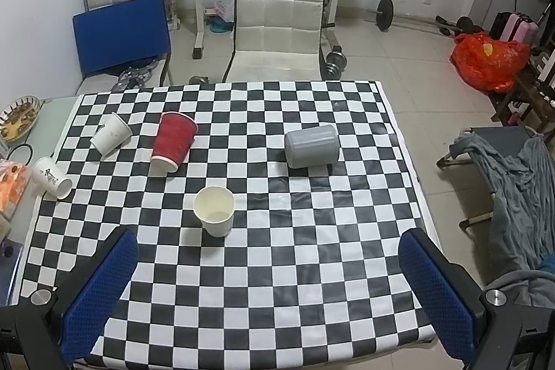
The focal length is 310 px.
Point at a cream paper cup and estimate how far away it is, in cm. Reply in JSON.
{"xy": [215, 210], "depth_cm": 54.2}
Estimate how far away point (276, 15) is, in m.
1.364
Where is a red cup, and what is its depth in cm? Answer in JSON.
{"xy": [172, 142], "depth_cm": 65.3}
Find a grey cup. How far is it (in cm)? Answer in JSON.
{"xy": [311, 146], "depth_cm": 64.6}
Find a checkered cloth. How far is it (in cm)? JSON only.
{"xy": [270, 303], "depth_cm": 51.0}
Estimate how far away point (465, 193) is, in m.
1.495
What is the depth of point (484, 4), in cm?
236.2
